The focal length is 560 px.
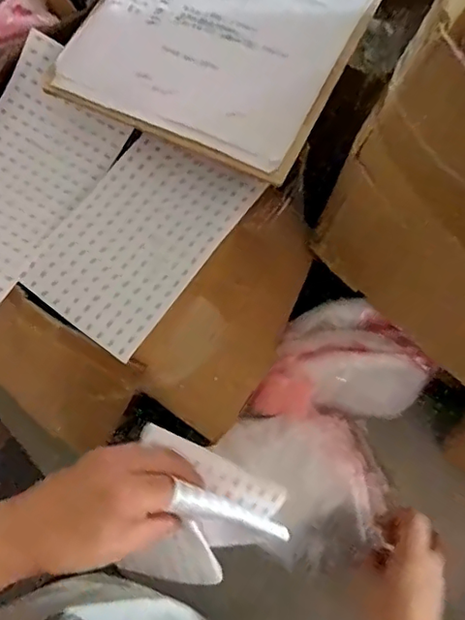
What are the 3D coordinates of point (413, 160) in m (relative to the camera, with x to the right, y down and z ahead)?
(0.150, -0.128, 0.501)

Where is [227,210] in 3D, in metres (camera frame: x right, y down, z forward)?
(-0.007, -0.083, 0.468)

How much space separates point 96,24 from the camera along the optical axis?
0.486m

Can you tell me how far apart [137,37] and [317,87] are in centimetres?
16.3

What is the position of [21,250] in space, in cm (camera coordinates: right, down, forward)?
(-18.0, -5.1, 45.5)

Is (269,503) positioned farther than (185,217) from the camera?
No

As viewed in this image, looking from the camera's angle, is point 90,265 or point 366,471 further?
point 366,471

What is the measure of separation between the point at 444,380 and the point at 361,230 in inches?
7.10

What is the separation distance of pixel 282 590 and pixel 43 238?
41.4 cm

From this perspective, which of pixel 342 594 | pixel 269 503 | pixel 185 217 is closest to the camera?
pixel 269 503

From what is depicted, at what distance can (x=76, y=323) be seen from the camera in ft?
1.440

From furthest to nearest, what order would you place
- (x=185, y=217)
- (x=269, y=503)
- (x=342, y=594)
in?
(x=342, y=594)
(x=185, y=217)
(x=269, y=503)

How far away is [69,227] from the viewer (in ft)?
1.535

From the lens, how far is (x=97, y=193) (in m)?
0.483

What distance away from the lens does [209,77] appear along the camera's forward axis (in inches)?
19.36

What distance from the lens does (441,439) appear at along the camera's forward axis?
60.9 cm

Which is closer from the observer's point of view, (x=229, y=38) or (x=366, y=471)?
(x=229, y=38)

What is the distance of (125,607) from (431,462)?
1.148 feet

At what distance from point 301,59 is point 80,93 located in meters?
0.196

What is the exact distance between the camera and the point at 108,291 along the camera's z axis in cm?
45.3

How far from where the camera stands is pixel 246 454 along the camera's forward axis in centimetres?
58.4

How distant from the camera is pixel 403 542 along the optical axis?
1.623ft

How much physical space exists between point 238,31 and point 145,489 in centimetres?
40.5
